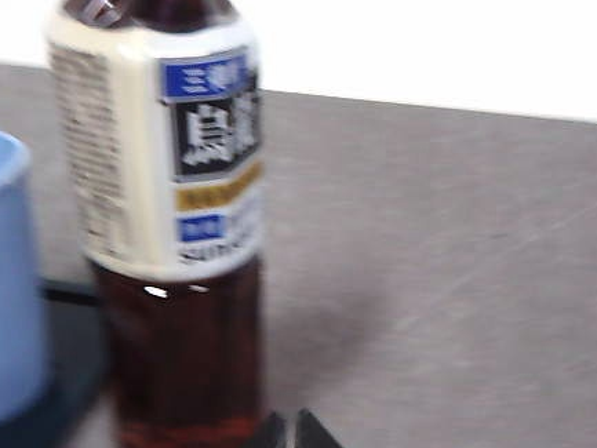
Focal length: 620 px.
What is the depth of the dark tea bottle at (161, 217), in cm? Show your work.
Real size: about 6.2 cm
Endpoints: (82, 231), (259, 201)
Apparent size = sqrt((259 - 82)^2 + (231 - 201)^2) = 180 px
Distance from the camera = focal length * real size / apparent size = 620 * 6.2 / 180 = 21.4 cm
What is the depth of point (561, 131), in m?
0.614
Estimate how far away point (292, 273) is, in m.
0.383
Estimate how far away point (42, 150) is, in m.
0.528
